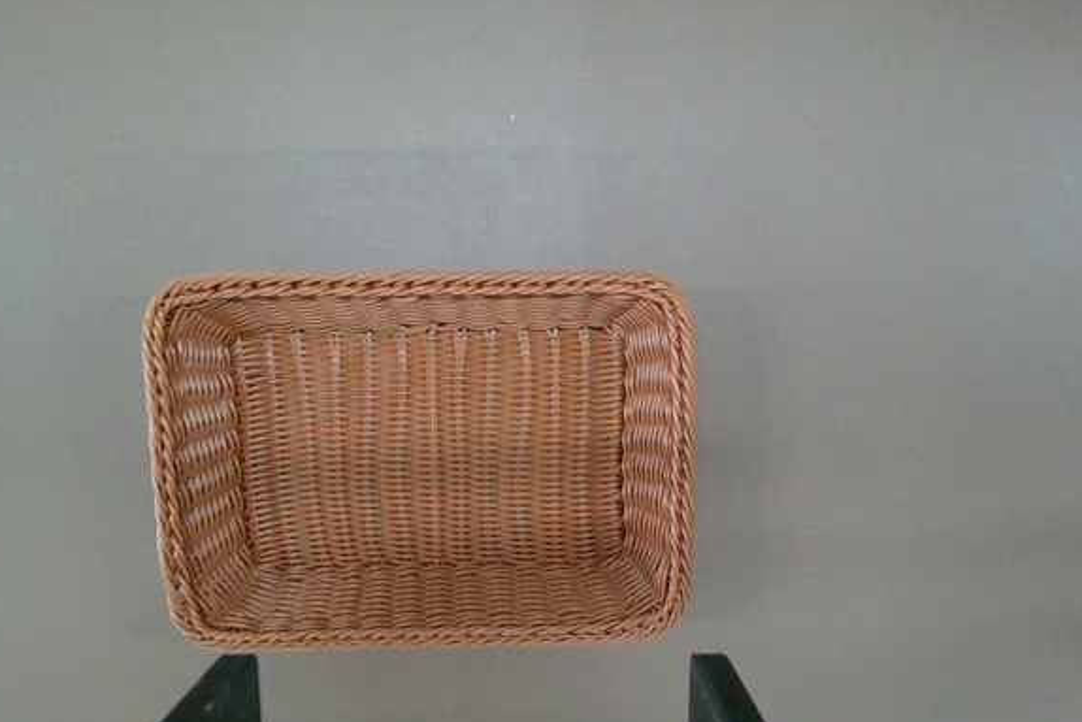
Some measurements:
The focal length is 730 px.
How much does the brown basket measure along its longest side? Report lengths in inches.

12.8 in.

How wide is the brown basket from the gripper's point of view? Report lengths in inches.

9.1 in.

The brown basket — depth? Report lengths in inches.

17.2 in.

